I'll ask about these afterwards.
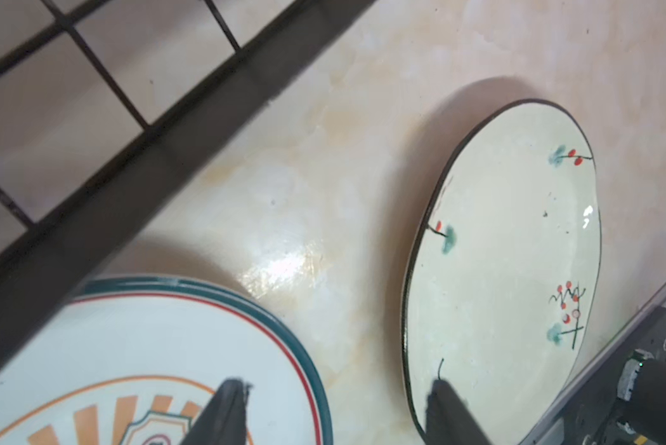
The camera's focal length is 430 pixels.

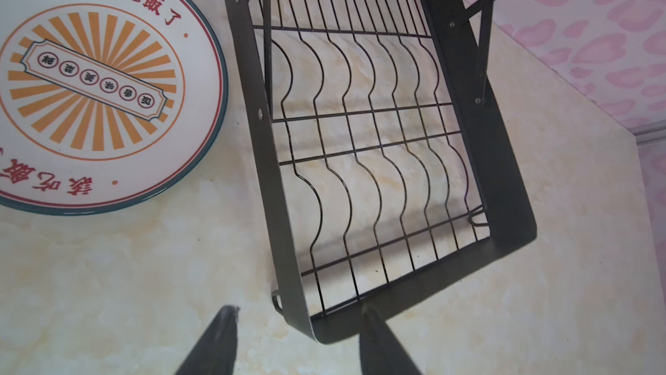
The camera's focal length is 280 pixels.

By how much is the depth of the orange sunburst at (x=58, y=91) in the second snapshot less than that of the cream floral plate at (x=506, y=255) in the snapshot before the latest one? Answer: 5.8 centimetres
